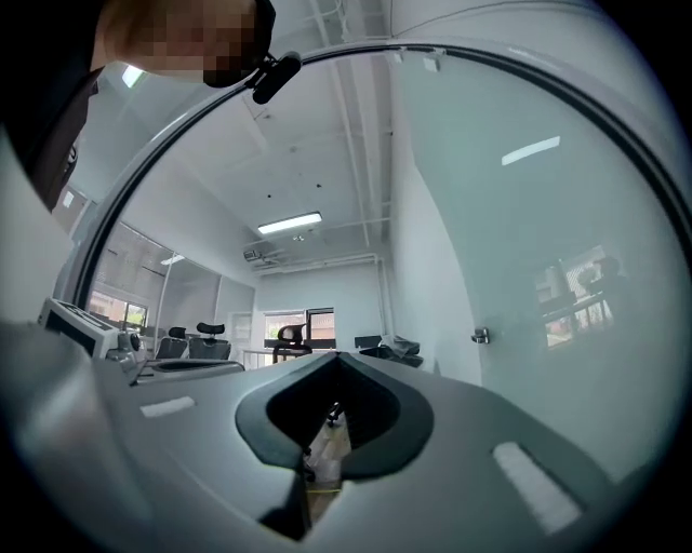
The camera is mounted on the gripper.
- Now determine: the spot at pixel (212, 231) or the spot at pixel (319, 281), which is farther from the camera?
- the spot at pixel (319, 281)
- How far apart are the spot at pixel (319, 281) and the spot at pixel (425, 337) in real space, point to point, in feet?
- 9.7 ft
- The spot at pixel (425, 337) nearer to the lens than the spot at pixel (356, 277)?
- yes
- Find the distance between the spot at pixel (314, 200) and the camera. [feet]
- 10.2 ft
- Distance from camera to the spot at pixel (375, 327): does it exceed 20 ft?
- no
